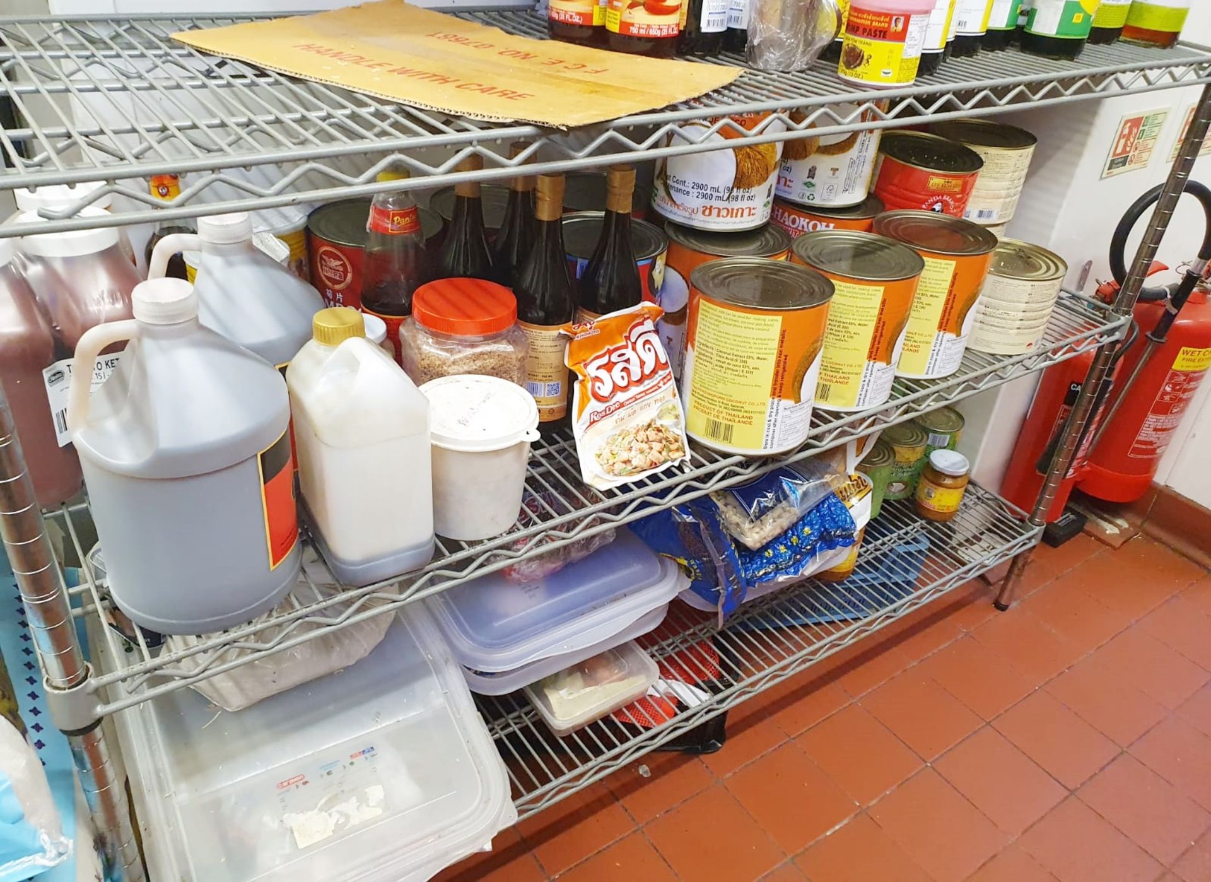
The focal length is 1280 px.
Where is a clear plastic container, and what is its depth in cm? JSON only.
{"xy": [556, 607], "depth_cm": 140.9}
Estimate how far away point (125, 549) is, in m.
0.998
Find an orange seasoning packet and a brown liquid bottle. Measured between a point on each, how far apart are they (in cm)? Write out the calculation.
Orange seasoning packet: at (624, 397), depth ≈ 129.3 cm
Brown liquid bottle: at (547, 305), depth ≈ 129.6 cm
Offset across the image ≈ 12.1 cm
Depth offset = 129.6 - 129.3 = 0.3 cm
Straight-line distance = sqrt(offset across the image^2 + depth offset^2) = sqrt(12.1^2 + 0.3^2) = 12.1 cm
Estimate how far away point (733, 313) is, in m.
1.243
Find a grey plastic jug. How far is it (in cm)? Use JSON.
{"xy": [187, 468], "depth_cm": 95.7}
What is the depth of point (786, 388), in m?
1.283
